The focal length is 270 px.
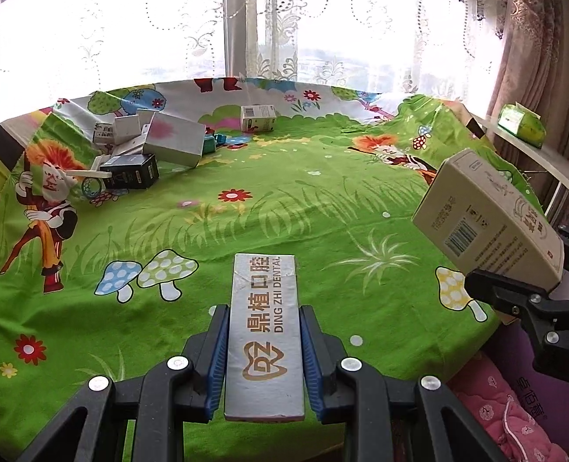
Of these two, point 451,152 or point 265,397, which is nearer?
point 265,397

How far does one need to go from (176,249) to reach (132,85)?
487 millimetres

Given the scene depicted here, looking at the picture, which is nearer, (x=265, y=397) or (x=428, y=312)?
(x=265, y=397)

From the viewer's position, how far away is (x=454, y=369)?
0.581ft

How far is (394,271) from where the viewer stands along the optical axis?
246 millimetres

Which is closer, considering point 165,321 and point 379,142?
point 165,321

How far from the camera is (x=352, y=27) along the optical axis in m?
0.559

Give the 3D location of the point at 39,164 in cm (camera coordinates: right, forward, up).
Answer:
(-33.1, 24.5, 9.7)

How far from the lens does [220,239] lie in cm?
26.8

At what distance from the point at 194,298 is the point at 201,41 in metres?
0.591

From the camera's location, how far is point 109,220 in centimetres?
28.6

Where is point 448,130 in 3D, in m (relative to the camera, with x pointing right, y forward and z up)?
(0.361, 0.479, 0.220)

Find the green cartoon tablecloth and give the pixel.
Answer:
[267,211]

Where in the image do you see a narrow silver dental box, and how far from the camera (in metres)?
[265, 333], 0.103 metres

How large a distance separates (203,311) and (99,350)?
95 millimetres

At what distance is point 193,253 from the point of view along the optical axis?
248 mm

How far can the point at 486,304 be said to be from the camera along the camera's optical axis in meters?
0.215

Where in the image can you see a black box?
(131, 173)

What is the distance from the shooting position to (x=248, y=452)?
0.124 meters

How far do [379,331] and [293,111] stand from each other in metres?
0.538
